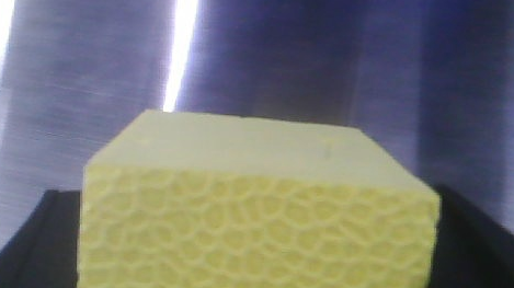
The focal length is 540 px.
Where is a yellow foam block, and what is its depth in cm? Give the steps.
Pixel: (240, 238)
Edge pixels: (80, 235), (434, 235)
Size in the image = 434 - 80 = 354 px
Actual size: about 5.5 cm
Depth = focal length * actual size / size in the image = 540 * 5.5 / 354 = 8.4 cm
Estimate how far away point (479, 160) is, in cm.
22.0
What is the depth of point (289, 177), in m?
0.084
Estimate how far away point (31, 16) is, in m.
0.234
